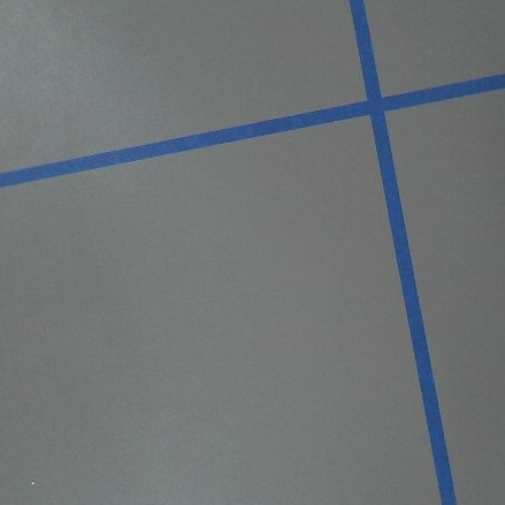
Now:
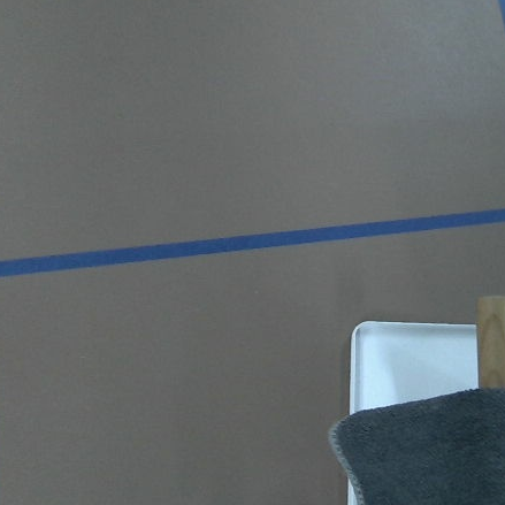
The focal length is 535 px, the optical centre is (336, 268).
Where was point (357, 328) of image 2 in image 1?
out of view
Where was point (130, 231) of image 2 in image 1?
[502, 58]
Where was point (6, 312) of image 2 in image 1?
[405, 140]
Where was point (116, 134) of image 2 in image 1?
out of view
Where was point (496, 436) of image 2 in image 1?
out of view
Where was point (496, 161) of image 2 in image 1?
out of view
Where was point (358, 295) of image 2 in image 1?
out of view
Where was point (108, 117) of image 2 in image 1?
out of view
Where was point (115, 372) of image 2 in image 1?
[502, 189]
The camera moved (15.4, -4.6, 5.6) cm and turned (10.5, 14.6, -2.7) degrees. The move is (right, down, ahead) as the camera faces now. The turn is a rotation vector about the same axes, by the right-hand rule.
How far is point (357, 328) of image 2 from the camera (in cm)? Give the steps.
Match in image 1: out of view, so can't triangulate
Estimated depth ≈ 35.9 cm
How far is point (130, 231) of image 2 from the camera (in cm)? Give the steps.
Match in image 1: (502, 58)
Lens distortion: small
Corrected for the turn = (502, 58) rotated by (-10.5, -14.6, 2.7) degrees = (362, 176)
Shift in x = 362 - 130 = 232 px
Pixels from centre = 362 - 336 = 26 px
Depth = (focal length * move right - pixels from centre * move ahead) / shift = (535 * 15.4 - 26 * 5.6) / 232 = (8239 - 145.6) / 232 = 8093.4 / 232 = 34.9 cm
